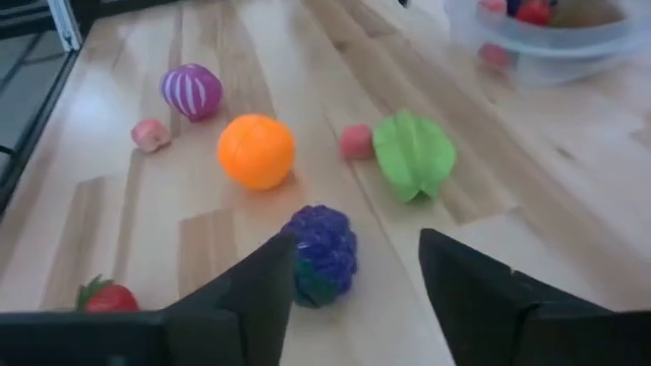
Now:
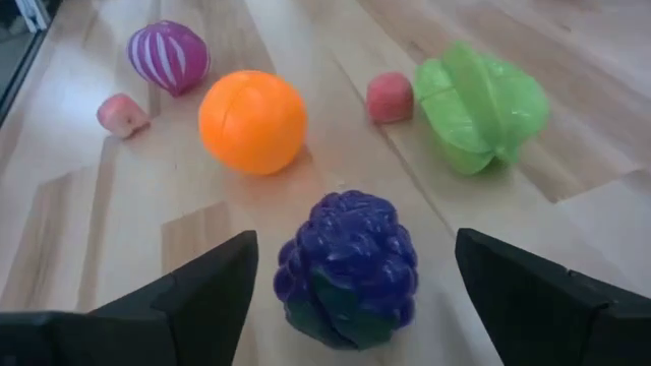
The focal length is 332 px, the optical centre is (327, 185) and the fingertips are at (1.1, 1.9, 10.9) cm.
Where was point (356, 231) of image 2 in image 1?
[319, 229]
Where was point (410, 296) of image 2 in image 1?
[349, 274]
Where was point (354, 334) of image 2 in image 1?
[312, 293]
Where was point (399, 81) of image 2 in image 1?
[363, 131]
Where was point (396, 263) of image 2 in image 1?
[341, 250]
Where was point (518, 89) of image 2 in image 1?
[438, 147]
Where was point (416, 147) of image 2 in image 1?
[372, 179]
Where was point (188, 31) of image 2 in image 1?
[209, 72]
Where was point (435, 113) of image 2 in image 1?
[384, 157]
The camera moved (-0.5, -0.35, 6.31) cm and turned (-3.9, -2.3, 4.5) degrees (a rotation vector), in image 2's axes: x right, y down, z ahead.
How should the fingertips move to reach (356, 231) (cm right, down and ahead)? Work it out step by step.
In image 1: (319, 229)
Lens distortion: small
Corrected for the turn = (319, 229) rotated by (3.9, 2.3, -4.5) degrees = (335, 206)
Disparity in y = 206 − 231 = -25 px
Pixels from centre = 206 − 185 = 21 px
Depth = (focal length × move down − pixels from centre × move ahead) / disparity = (332 × (-0.35) − 21 × 6.31) / (-25) = (-116.2 − 132.51) / (-25) = -248.71 / (-25) = 9.9 cm
Right of the camera = (x − centre x) × depth / focal length = (356 − 327) × 9.9 / 332 = 0.9 cm
Down from the camera = (y − centre y) × depth / focal length = (231 − 185) × 9.9 / 332 = 1.4 cm
From the fingertips = (right, down, depth) − fingertips = (0.9, 1.4, 9.9) − (1.1, 1.9, 10.9) = (-0.2, -0.5, -1.0) cm
Between the fingers? yes
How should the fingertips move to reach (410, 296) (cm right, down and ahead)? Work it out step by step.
In image 1: (349, 274)
Lens distortion: small
Corrected for the turn = (349, 274) rotated by (3.9, 2.3, -4.5) degrees = (368, 248)
Disparity in y = 248 − 296 = -48 px
Pixels from centre = 248 − 185 = 63 px
Depth = (focal length × move down − pixels from centre × move ahead) / disparity = (332 × (-0.35) − 63 × 6.31) / (-48) = (-116.2 − 397.53) / (-48) = -513.73 / (-48) = 10.7 cm
Right of the camera = (x − centre x) × depth / focal length = (410 − 327) × 10.7 / 332 = 2.7 cm
Down from the camera = (y − centre y) × depth / focal length = (296 − 185) × 10.7 / 332 = 3.6 cm
From the fingertips = (right, down, depth) − fingertips = (2.7, 3.6, 10.7) − (1.1, 1.9, 10.9) = (1.6, 1.7, -0.2) cm
Between the fingers? maybe
